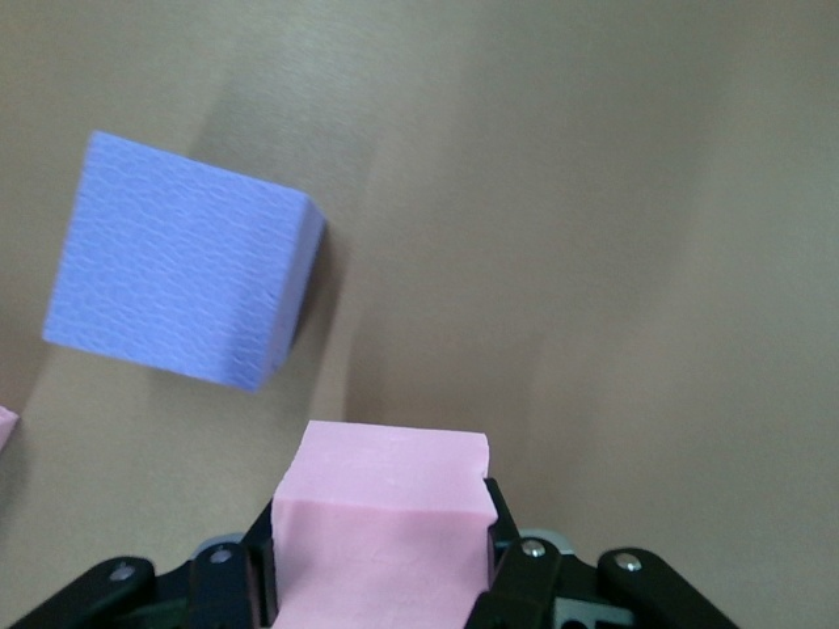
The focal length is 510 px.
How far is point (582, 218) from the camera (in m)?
0.211
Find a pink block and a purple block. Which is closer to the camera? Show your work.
Pink block: pixel (383, 514), depth ~ 12.2 cm
Purple block: pixel (188, 258), depth ~ 14.2 cm
Comparison: 12.2 < 14.2
Closer: pink block
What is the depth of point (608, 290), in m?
0.215
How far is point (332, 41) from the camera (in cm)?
19.6
